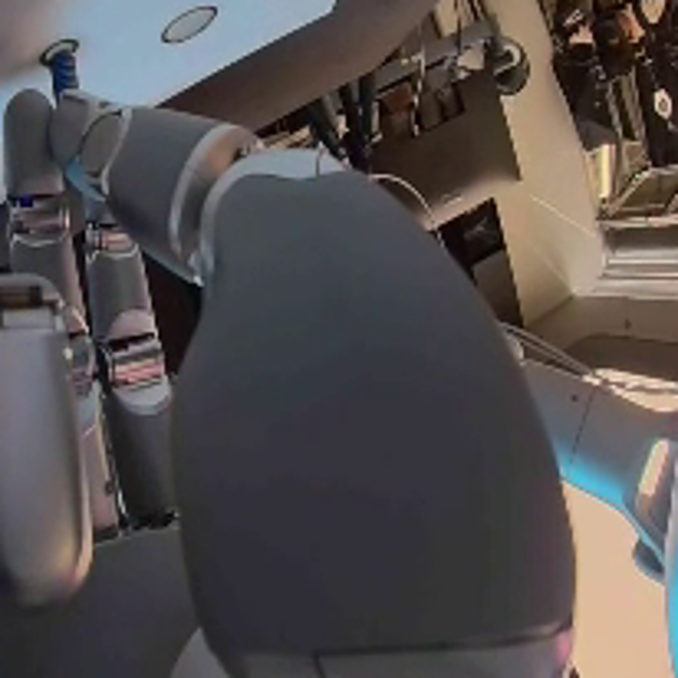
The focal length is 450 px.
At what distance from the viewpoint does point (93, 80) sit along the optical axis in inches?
5.13

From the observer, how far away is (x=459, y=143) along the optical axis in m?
1.480

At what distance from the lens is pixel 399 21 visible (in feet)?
1.280

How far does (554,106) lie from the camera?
286.6cm

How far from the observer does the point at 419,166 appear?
1473mm

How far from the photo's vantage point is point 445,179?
1.496 m

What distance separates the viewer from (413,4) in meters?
0.353
